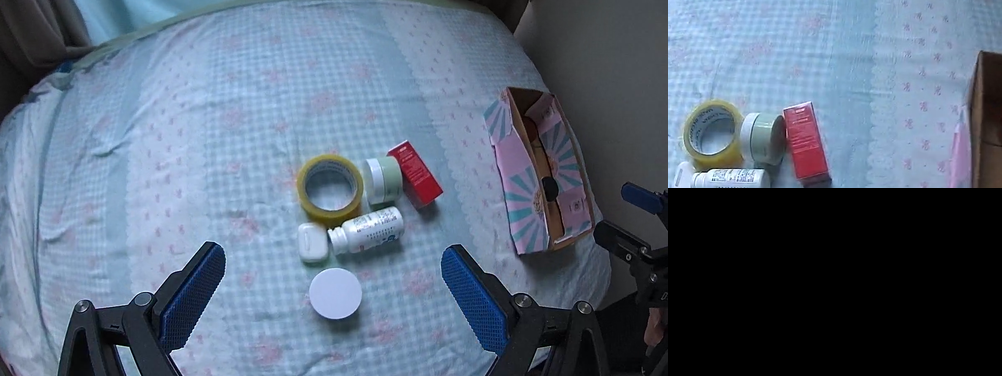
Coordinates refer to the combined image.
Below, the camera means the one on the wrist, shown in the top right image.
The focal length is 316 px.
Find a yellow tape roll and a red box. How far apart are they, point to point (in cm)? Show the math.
Yellow tape roll: at (713, 134), depth: about 46.3 cm
Red box: at (807, 147), depth: about 40.4 cm
Offset in the image plane: about 15.4 cm
Depth offset = 46.3 - 40.4 = 5.9 cm
Total distance = sqrt(offset in the image plane^2 + depth offset^2) = sqrt(15.4^2 + 5.9^2) = 16.5 cm
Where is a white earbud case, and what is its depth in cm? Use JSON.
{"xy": [684, 182], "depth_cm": 41.4}
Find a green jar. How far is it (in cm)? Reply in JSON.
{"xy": [763, 137], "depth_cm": 39.0}
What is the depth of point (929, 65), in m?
0.476
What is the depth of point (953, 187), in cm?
38.8
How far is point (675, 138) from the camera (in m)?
0.464
